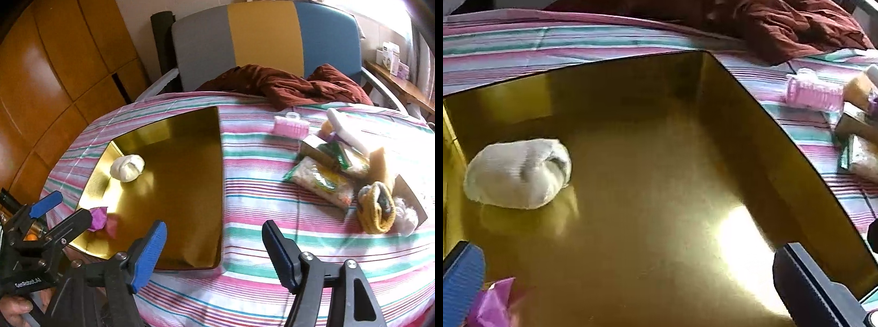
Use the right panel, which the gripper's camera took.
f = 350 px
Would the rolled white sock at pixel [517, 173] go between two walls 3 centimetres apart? No
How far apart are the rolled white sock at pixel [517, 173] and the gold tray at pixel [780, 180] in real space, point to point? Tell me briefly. 21.0 centimetres
